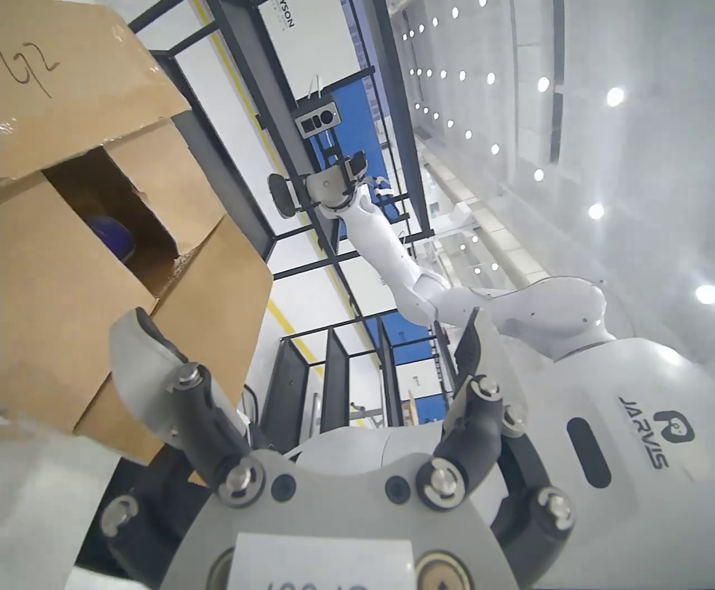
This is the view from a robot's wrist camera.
**Which one is closer to the lens, the surface at column 268, row 90 or the surface at column 208, row 57, in this image? Reply in plain English.**
Between the surface at column 268, row 90 and the surface at column 208, row 57, the one more in the foreground is the surface at column 268, row 90.

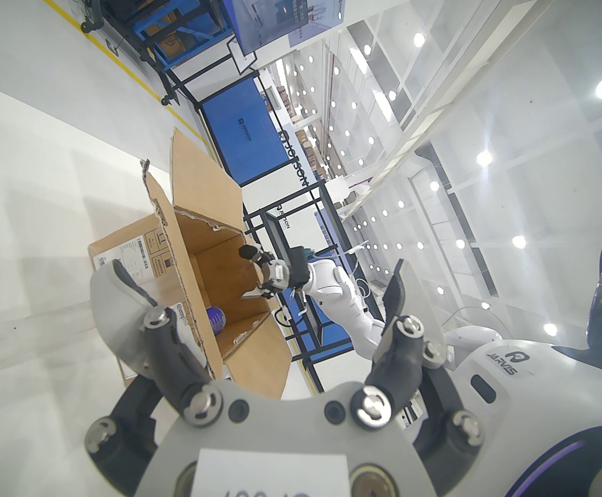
**Which one is closer to the lens, the surface at column 53, row 132 or the surface at column 98, row 66, in this image? Reply in plain English.**
Between the surface at column 53, row 132 and the surface at column 98, row 66, the one more in the foreground is the surface at column 53, row 132.

